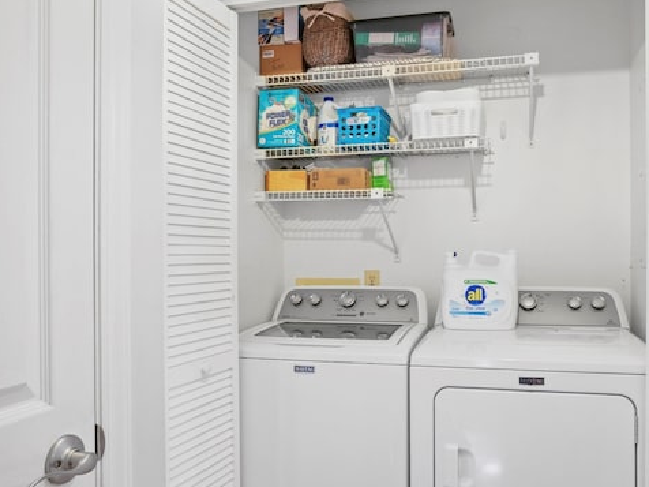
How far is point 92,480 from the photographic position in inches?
45.7

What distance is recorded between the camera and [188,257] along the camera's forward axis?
6.02 ft

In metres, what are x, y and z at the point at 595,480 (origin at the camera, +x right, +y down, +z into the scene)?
(0.88, 0.77, 1.74)

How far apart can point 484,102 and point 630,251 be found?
976 mm

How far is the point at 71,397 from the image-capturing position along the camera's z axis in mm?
1117

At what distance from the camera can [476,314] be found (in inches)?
92.5

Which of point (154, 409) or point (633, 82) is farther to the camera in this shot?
point (633, 82)

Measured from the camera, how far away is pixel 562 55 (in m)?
2.57

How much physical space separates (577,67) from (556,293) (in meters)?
1.06

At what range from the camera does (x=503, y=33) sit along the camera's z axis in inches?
105

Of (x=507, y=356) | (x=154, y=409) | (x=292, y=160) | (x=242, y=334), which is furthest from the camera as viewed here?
(x=292, y=160)

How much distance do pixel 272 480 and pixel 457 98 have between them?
174 cm

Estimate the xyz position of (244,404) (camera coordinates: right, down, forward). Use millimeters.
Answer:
(-300, 611, 2131)

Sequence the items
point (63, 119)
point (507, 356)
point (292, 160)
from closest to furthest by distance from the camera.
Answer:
1. point (63, 119)
2. point (507, 356)
3. point (292, 160)

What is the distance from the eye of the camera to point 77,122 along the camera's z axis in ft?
3.75

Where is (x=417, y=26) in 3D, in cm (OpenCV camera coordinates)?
(42, -97, 250)

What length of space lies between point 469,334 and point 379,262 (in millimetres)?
719

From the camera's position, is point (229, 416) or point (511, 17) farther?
point (511, 17)

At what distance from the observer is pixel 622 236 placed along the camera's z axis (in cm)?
248

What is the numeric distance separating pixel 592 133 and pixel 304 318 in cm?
161

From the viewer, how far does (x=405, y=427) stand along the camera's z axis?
1922mm

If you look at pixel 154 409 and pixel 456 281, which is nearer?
pixel 154 409

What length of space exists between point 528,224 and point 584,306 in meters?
0.48
